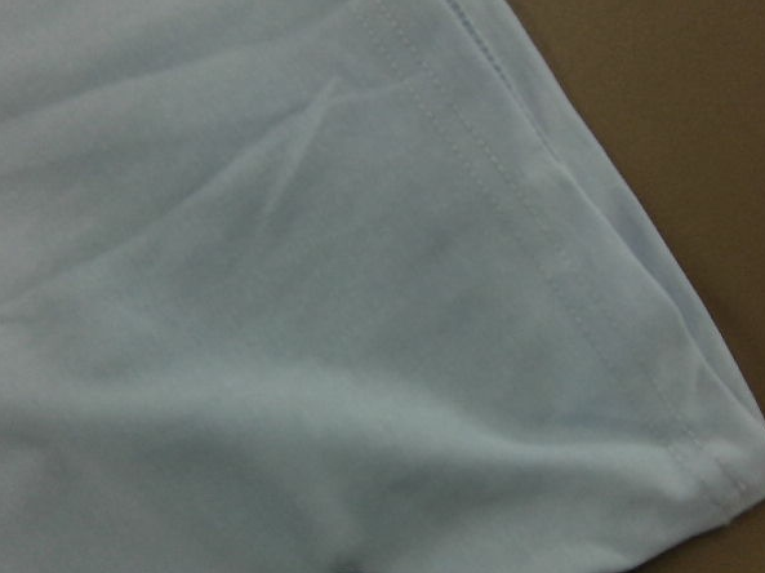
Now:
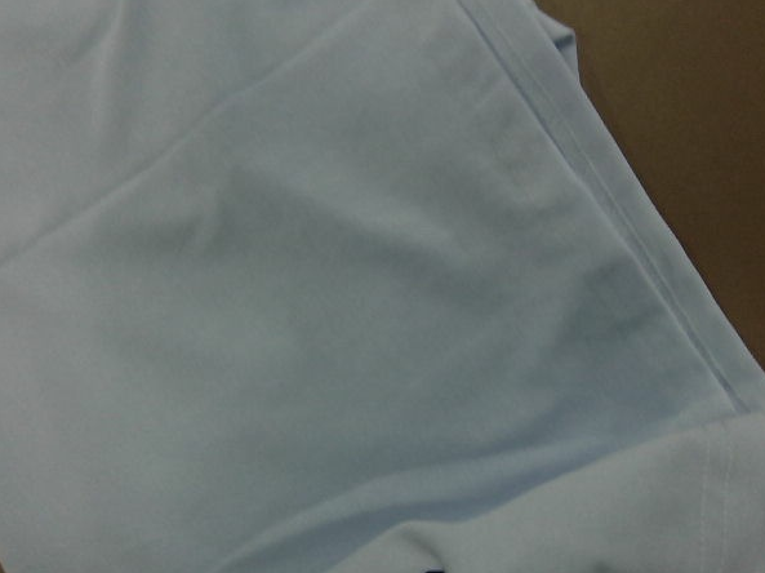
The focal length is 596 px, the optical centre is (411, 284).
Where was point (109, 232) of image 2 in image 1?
out of view
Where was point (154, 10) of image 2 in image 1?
out of view
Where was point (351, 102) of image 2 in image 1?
out of view
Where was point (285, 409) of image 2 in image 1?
out of view
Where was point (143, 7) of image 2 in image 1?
out of view
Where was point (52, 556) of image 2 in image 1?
out of view
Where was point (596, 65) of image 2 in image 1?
out of view
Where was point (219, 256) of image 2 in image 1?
out of view
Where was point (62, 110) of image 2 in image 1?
out of view
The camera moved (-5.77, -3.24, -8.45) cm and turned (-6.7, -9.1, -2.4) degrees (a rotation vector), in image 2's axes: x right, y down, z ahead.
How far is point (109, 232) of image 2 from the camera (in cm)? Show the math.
In image 1: out of view, so can't triangulate
Estimated depth ≈ 28.0 cm
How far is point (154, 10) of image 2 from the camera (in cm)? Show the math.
In image 1: out of view, so can't triangulate
Estimated depth ≈ 27.1 cm
